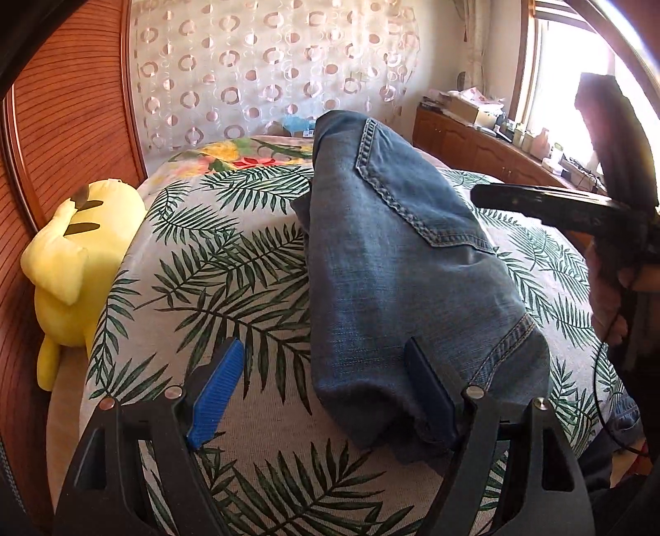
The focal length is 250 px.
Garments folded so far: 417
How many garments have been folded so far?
So far, 417 garments have been folded.
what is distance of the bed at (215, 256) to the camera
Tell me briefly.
Seen from the camera, the bed at (215, 256) lies at a depth of 211 mm.
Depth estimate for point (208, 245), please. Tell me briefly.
The distance between the lens and point (208, 245) is 221 mm.
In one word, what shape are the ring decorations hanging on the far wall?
Round
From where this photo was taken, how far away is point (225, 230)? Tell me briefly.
The z-distance from the camera to point (225, 230) is 238 mm.
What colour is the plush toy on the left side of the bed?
Yellow
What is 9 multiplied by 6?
9 multiplied by 6 is 54.
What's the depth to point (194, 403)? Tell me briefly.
Point (194, 403) has a depth from the camera of 66 mm.
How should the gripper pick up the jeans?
Pinch a thick fold of the fabric firmly and lift slowly so it doesn't slip or drag the sheet along.
